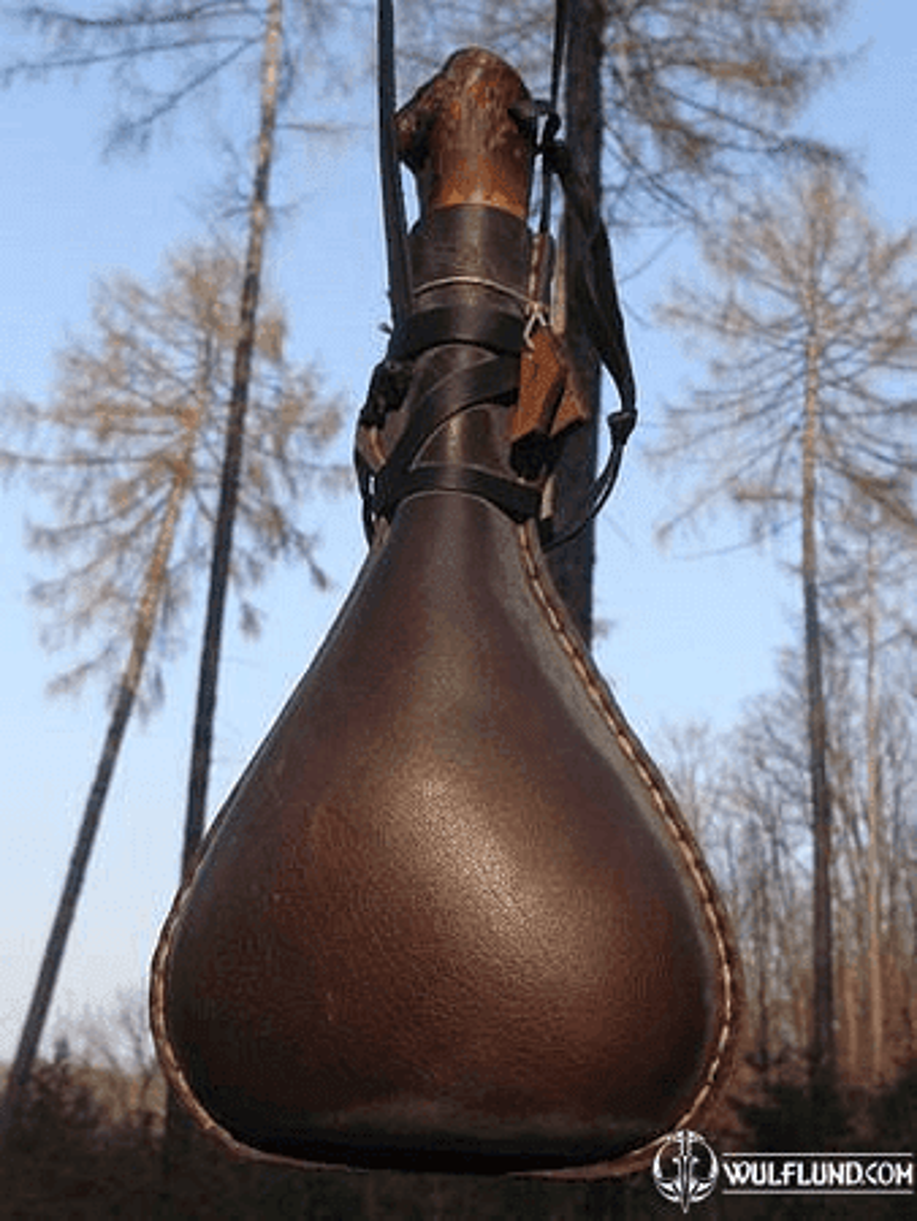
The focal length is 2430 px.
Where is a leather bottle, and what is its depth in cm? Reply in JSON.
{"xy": [446, 818], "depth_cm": 55.4}
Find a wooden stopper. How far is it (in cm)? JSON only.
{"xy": [470, 137], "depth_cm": 64.2}
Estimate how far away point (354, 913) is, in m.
0.548
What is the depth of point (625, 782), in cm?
57.8
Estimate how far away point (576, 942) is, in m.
0.548
